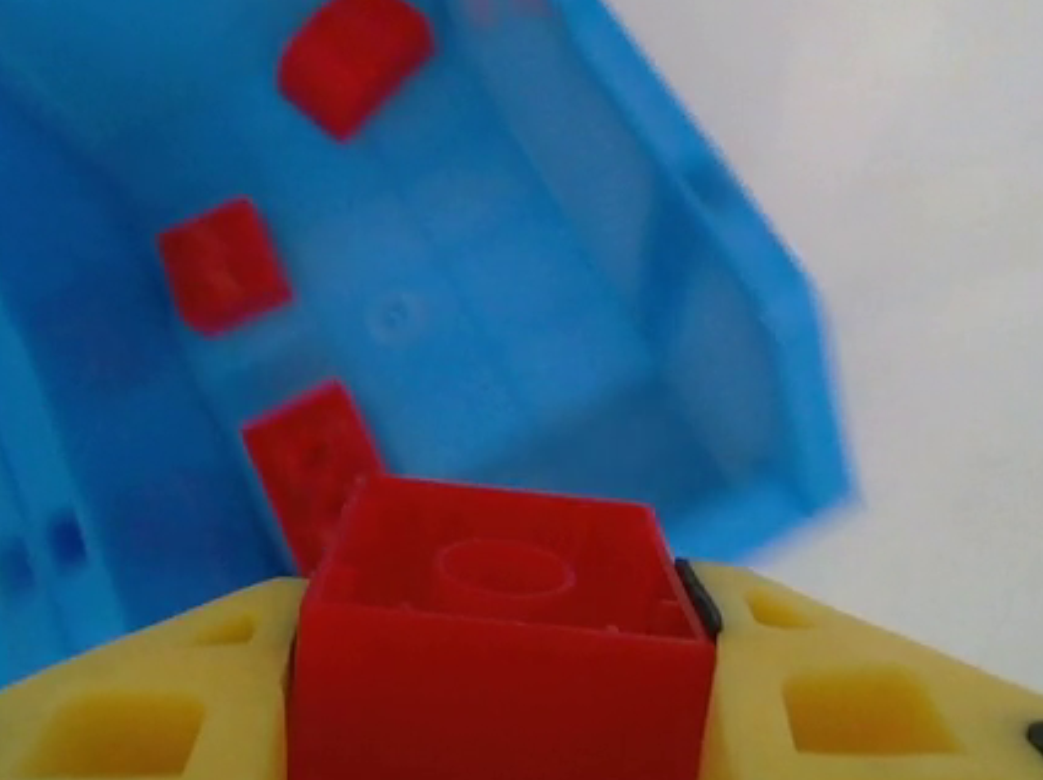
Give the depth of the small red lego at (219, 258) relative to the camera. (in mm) ~301 mm
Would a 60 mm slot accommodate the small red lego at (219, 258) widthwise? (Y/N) Y
